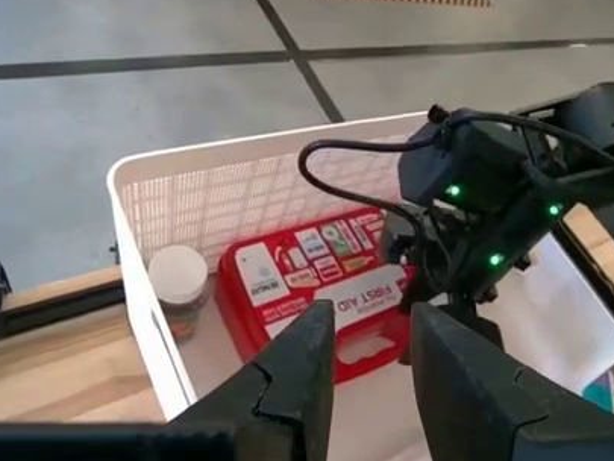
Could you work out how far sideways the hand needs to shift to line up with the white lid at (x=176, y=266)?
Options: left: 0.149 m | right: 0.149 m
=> left: 0.149 m
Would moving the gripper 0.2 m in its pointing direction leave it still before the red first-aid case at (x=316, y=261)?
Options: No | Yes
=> Yes
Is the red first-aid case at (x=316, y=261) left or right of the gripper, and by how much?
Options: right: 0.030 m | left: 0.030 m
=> left: 0.030 m
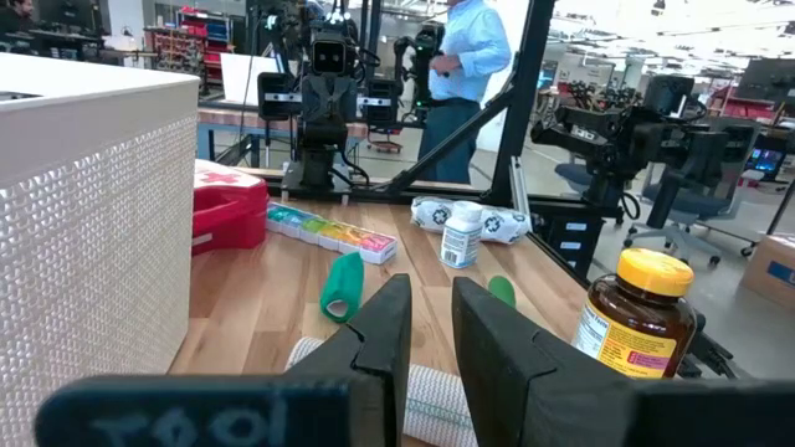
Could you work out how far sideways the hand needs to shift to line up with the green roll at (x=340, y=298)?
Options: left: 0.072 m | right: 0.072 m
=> left: 0.072 m
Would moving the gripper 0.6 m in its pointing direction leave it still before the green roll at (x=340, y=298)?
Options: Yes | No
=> No
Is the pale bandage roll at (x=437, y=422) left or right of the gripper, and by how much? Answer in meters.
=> right: 0.016 m
